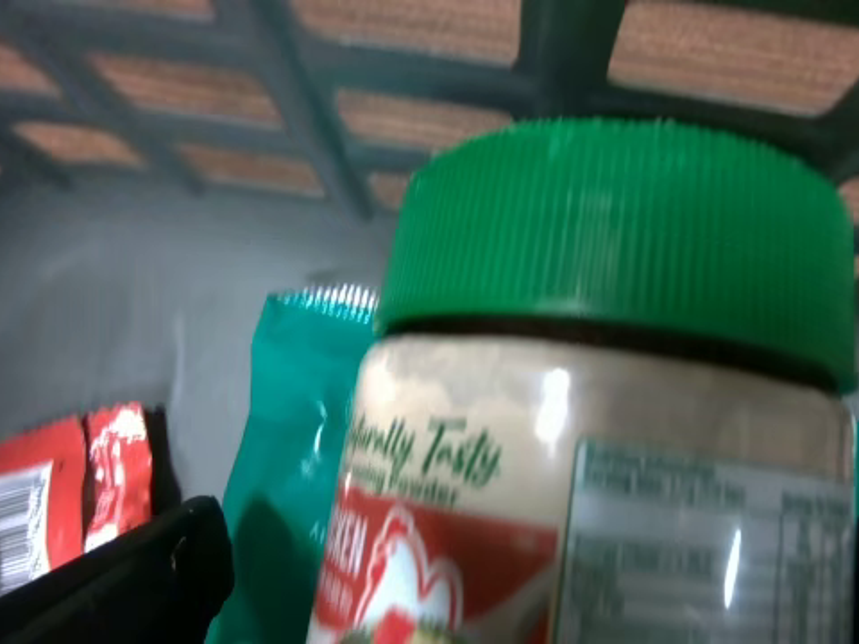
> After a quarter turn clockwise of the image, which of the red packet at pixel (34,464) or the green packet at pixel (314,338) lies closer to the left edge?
the red packet
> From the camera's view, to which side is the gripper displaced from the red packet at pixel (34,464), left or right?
right
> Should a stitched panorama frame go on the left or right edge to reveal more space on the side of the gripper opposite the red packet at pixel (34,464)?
right
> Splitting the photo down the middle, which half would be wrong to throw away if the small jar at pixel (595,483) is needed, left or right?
right
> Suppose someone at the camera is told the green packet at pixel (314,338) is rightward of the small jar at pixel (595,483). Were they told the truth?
no
